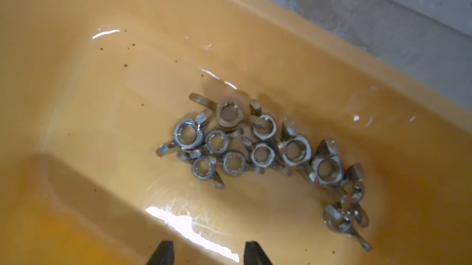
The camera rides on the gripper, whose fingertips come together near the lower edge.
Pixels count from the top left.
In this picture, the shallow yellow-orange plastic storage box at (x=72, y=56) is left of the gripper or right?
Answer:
left
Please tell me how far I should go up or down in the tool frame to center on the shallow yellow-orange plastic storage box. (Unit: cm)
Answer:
7.6 up
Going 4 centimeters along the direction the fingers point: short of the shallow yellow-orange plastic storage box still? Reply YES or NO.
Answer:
YES
